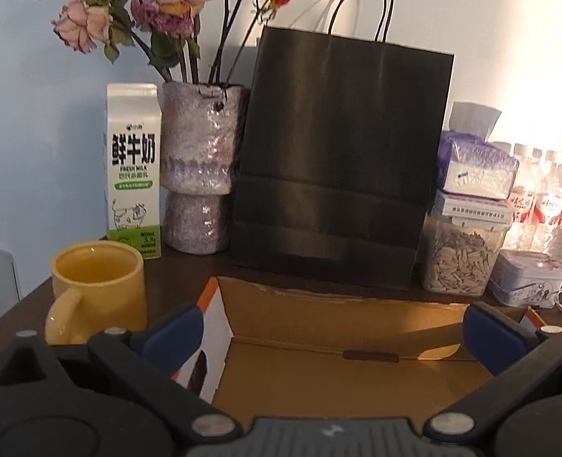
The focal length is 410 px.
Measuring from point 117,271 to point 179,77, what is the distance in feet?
0.949

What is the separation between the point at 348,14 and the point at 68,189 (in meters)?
0.592

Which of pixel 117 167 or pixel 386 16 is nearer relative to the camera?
pixel 117 167

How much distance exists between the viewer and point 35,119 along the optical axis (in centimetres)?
68.2

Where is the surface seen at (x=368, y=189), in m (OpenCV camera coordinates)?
(0.113, -0.051, 0.523)

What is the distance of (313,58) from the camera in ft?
1.614

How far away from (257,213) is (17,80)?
23.11 inches

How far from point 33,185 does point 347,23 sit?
67.0 centimetres

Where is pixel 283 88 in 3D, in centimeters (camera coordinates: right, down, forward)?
(0.1, -17.9, 50.5)

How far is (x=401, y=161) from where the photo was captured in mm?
501

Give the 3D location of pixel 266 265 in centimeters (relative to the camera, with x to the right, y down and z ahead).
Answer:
(-2.1, 5.2, 57.3)

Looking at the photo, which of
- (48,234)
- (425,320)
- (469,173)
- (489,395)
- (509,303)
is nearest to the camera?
(489,395)

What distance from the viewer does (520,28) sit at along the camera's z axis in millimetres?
511

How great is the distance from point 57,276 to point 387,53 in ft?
1.479

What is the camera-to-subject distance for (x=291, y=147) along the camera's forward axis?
0.525m

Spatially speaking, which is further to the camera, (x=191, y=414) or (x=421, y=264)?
(x=421, y=264)

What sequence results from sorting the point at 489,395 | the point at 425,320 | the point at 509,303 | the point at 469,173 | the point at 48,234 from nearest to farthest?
the point at 489,395, the point at 425,320, the point at 469,173, the point at 509,303, the point at 48,234

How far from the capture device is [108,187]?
19.42 inches

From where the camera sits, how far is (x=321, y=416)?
319 millimetres

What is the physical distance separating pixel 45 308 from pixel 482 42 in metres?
0.703

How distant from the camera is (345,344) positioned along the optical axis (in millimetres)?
397

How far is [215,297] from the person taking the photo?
37.2cm

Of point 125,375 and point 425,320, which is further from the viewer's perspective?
point 425,320
